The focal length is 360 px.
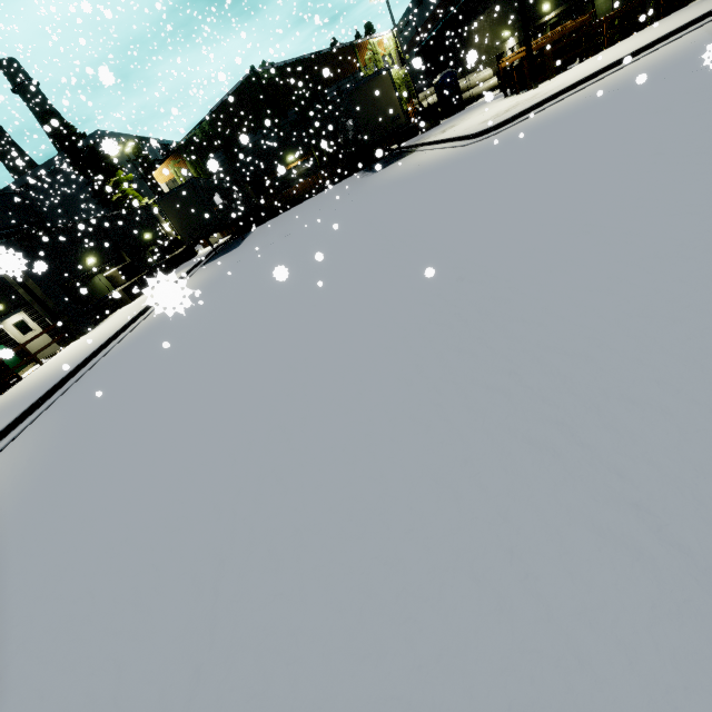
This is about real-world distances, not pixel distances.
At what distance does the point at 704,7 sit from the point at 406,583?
70.7ft

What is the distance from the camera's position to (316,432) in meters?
3.37

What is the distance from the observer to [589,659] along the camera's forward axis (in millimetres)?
1403

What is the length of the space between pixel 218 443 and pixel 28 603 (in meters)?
2.07

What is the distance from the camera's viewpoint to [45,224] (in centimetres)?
2933

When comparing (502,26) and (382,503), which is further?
(502,26)

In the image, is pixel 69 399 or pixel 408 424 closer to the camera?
pixel 408 424

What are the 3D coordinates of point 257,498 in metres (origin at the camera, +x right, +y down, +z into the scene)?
(-0.83, 1.20, 3.00)

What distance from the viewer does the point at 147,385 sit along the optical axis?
23.2 feet

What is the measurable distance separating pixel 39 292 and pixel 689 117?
74.8ft

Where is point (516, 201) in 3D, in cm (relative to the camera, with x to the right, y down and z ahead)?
(272, -261, 603)

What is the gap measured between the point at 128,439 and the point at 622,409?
595cm

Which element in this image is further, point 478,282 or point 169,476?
point 478,282

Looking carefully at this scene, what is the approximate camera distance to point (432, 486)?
2346 millimetres

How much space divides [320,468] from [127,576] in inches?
72.5

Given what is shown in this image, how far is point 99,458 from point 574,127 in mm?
11698

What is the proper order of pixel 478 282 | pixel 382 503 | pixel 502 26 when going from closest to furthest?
1. pixel 382 503
2. pixel 478 282
3. pixel 502 26

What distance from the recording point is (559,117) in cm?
1012

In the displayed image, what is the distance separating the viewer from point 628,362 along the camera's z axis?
2.44 meters

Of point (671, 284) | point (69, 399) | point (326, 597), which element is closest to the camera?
point (326, 597)

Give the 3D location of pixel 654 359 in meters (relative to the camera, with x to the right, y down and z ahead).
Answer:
(1.98, 0.03, 2.36)

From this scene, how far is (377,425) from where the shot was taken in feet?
10.1

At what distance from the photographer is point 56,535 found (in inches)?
157
